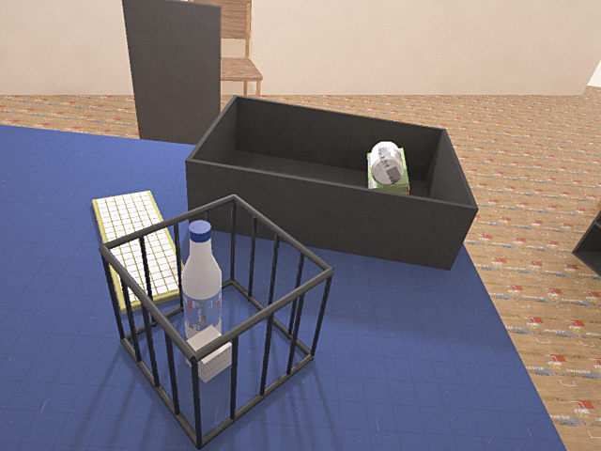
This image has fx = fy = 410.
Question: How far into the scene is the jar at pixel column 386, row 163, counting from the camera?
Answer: 924 millimetres

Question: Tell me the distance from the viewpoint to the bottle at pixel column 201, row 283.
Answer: 602 millimetres

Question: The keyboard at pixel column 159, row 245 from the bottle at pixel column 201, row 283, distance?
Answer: 290 millimetres

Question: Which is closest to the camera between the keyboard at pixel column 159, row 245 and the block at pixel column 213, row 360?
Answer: the block

